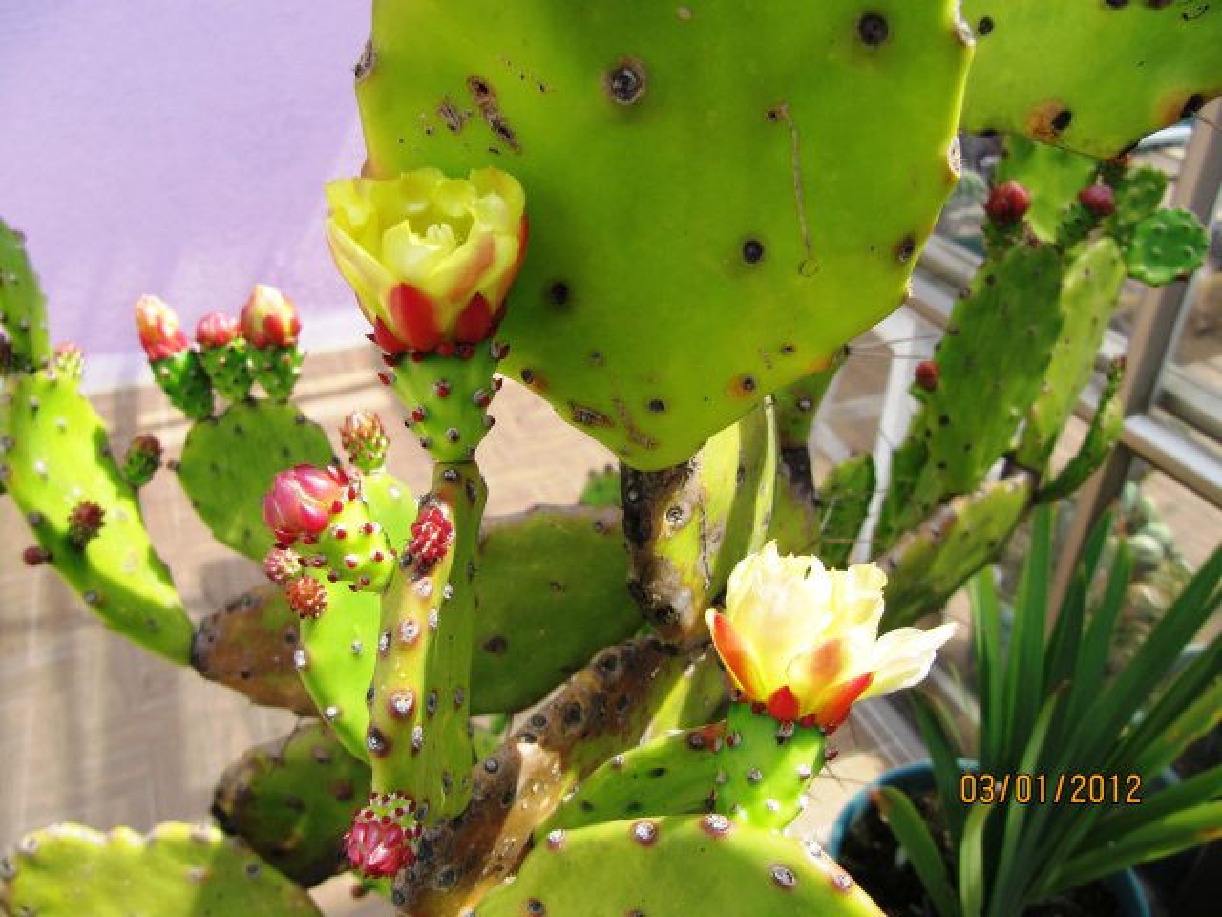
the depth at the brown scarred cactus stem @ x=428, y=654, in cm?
43.9
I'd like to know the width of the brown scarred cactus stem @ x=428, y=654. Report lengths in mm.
28
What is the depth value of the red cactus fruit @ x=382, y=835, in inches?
17.0
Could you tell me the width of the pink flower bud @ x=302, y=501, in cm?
2.2
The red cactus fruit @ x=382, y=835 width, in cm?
2.1
